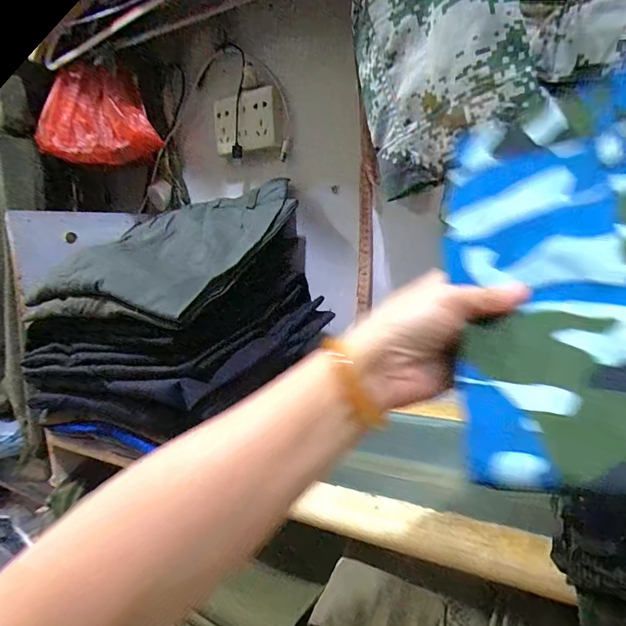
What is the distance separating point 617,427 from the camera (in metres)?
0.200

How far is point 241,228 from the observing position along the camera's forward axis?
0.572 meters

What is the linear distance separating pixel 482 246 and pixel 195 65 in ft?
2.107

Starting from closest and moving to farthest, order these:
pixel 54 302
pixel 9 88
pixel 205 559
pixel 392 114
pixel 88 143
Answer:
1. pixel 205 559
2. pixel 392 114
3. pixel 54 302
4. pixel 88 143
5. pixel 9 88

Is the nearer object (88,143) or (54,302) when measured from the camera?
(54,302)

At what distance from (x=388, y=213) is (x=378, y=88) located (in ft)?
0.516

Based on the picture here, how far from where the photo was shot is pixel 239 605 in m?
0.404

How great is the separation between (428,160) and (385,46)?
0.432ft

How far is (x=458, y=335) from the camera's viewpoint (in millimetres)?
247

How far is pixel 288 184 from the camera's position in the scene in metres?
0.636

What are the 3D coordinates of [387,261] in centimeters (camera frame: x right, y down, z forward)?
(10.2, -7.2, 58.6)

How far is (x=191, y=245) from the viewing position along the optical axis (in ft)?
1.783

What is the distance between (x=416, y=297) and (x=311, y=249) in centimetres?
39.5

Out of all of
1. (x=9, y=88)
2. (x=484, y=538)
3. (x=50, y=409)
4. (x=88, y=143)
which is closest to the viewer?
(x=484, y=538)

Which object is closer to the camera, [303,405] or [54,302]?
[303,405]

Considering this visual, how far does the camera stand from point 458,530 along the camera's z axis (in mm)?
352

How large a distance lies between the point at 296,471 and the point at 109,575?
0.329 ft

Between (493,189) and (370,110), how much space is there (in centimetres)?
22.7

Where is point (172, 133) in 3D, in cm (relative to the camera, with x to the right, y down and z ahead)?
(-24.5, -31.2, 74.1)

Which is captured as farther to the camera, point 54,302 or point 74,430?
point 74,430

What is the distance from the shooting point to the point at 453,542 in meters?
0.344

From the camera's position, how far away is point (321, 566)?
426mm

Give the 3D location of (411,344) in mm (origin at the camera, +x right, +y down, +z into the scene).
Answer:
(56, 18, 243)
